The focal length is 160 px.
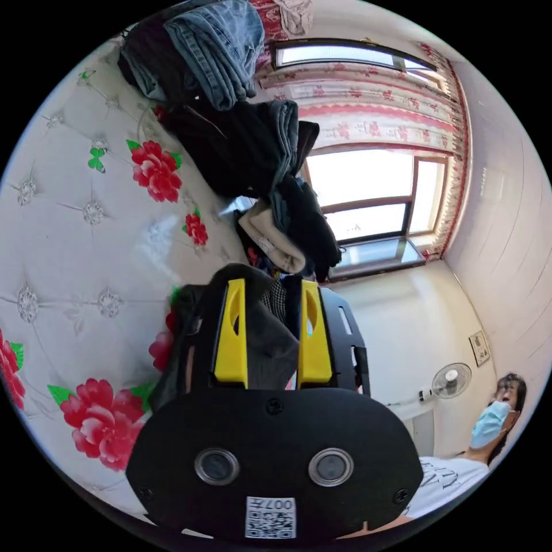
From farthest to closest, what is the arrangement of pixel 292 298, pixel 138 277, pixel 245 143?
pixel 292 298 > pixel 245 143 > pixel 138 277

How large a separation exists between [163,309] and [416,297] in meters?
2.563

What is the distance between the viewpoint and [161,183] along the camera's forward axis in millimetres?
240

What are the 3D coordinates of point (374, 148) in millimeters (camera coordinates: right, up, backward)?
(997, 1373, -1160)

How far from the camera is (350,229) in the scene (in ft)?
7.234

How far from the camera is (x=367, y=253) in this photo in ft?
7.213

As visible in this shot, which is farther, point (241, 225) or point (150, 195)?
point (241, 225)

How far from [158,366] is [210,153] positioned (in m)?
0.495

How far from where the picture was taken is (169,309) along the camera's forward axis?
236 mm

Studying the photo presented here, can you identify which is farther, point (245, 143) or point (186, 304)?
point (245, 143)

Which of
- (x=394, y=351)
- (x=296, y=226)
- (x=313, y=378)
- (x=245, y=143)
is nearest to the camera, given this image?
(x=313, y=378)

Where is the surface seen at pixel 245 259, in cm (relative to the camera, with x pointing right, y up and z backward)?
(-12.7, 8.1, -60.8)

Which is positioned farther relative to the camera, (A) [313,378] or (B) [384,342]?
(B) [384,342]

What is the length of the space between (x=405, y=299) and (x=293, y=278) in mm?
2030

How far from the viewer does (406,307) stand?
172.9 centimetres

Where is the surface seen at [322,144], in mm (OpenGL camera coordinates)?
(399, 1233, -1125)

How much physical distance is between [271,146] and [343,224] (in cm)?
209.0

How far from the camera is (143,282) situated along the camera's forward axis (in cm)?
19.5

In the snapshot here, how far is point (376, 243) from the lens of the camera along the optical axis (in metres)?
2.213

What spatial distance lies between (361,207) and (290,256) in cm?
192.3

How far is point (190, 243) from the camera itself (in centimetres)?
32.1

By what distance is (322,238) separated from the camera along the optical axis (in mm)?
508

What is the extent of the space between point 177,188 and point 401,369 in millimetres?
2312
